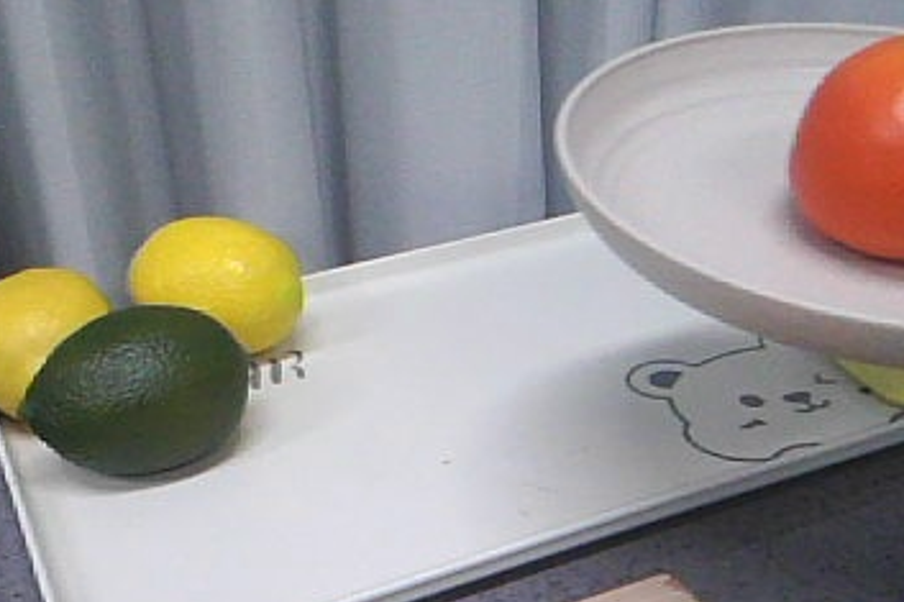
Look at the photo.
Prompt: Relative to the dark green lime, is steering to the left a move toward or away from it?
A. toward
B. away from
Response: A.

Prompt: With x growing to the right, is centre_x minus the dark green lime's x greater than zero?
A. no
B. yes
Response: B.

